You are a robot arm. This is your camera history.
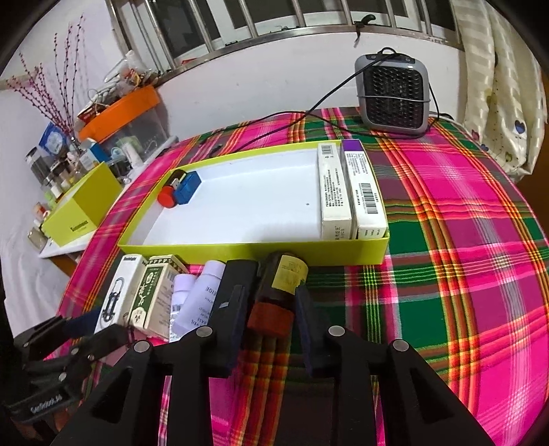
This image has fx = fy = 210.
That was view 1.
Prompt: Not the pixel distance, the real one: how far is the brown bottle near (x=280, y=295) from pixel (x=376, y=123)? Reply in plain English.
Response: They're about 30.6 cm apart.

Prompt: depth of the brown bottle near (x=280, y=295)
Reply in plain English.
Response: Depth: 12.7 cm.

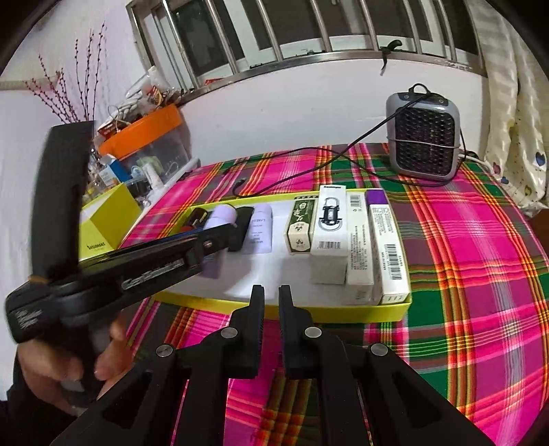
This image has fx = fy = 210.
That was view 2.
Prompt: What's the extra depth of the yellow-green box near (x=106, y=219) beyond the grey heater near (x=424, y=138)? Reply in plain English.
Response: About 14.0 cm further away.

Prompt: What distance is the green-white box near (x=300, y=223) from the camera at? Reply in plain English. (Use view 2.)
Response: 21.4 cm from the camera.

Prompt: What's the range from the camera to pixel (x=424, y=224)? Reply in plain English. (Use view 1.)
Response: It's 16.1 cm away.

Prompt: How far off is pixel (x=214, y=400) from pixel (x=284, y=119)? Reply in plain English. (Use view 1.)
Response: Roughly 47.5 cm in a straight line.

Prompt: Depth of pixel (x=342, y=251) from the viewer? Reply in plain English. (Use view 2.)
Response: Depth: 16.1 cm.

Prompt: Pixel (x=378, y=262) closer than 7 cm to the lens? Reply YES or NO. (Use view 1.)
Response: NO

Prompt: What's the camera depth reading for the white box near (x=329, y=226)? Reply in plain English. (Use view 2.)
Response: The white box near (x=329, y=226) sits about 18.4 cm away.

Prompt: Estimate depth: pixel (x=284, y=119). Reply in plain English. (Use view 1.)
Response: Maybe 40.7 cm.

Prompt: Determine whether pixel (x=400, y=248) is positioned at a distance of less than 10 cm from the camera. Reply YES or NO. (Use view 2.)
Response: NO

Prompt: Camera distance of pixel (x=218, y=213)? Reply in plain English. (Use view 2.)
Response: 18.7 cm or so.

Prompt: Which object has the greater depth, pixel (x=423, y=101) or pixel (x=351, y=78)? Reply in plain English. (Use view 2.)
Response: pixel (x=351, y=78)

